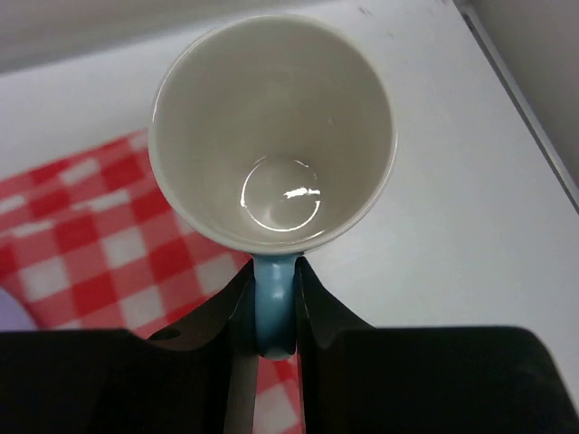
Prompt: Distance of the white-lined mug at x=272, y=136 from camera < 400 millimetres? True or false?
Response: True.

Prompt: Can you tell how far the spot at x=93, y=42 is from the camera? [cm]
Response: 35.9

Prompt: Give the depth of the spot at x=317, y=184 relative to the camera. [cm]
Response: 17.8

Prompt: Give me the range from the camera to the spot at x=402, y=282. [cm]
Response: 31.5

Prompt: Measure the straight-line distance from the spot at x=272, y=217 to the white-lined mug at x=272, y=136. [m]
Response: 0.039

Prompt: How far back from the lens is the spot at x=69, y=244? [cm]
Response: 29.5

